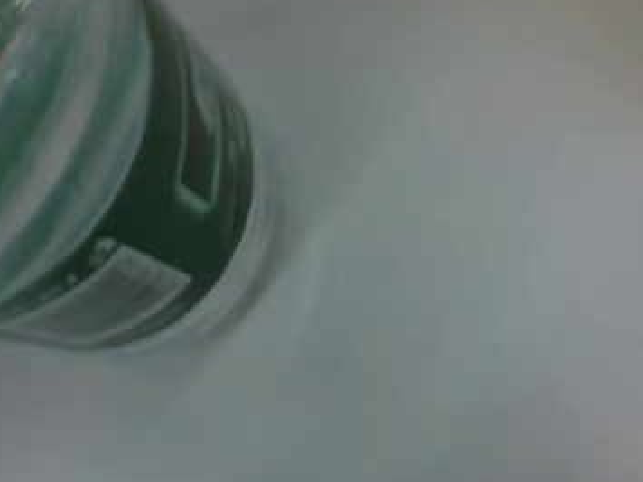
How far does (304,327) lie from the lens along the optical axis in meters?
0.208

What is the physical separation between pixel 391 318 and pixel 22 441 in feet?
0.251

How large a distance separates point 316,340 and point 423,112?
0.048 meters

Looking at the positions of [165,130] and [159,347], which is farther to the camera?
[159,347]

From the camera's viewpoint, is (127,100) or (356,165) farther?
(356,165)

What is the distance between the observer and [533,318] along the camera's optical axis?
0.201 metres

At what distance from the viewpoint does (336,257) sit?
0.210 metres

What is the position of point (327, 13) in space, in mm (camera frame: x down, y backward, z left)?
(-45, -219, -1)

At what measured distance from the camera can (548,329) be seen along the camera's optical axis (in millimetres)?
200

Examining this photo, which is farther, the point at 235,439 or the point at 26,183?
the point at 235,439

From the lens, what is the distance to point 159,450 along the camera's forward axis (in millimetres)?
209

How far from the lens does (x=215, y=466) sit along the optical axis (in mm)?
206

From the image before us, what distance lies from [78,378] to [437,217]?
7.7cm

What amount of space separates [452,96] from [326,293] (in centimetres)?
4.5

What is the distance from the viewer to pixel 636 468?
0.635 feet

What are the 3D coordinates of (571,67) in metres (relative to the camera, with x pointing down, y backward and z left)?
(-0.032, -0.208, -0.047)

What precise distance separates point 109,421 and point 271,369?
0.111 feet

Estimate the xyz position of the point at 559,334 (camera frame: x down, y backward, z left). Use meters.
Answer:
(0.017, -0.200, -0.043)

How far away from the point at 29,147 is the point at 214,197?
0.173 ft

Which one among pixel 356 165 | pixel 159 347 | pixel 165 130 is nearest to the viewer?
pixel 165 130

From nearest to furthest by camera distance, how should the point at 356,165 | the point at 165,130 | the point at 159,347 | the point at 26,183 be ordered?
the point at 26,183 → the point at 165,130 → the point at 159,347 → the point at 356,165

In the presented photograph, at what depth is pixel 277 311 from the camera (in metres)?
0.210

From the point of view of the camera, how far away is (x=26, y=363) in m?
0.216
